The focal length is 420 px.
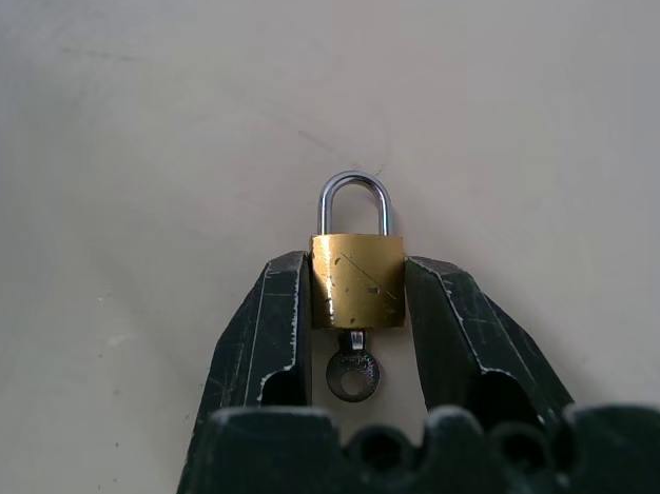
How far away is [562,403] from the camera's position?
0.061 metres

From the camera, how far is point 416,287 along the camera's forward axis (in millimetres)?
93

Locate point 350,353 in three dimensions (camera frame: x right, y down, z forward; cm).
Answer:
(0.5, 2.6, 10.0)

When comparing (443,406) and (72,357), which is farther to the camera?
(72,357)

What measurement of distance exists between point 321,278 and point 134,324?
50 millimetres

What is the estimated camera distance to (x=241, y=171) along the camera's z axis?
0.399ft

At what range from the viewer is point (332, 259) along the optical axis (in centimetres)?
9.9

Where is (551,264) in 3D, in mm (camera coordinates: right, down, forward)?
(61, 5, 116)

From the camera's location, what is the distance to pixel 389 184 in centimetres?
12.0

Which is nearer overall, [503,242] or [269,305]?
[269,305]

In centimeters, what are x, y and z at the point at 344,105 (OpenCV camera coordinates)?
(0.4, -4.4, 13.1)

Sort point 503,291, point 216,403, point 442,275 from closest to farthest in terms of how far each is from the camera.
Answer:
point 216,403
point 442,275
point 503,291

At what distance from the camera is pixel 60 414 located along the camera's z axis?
0.324ft

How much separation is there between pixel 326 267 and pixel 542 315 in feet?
0.196

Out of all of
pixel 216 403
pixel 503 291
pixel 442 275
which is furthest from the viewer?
pixel 503 291

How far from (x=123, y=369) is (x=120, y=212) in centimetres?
4.3

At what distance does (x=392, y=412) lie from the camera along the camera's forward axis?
0.100m

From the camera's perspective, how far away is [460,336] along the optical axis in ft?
0.222

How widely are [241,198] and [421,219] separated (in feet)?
0.166

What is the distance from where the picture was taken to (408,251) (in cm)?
11.2

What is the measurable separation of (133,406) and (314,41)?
0.122 m

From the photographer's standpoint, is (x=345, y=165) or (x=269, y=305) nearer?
(x=269, y=305)
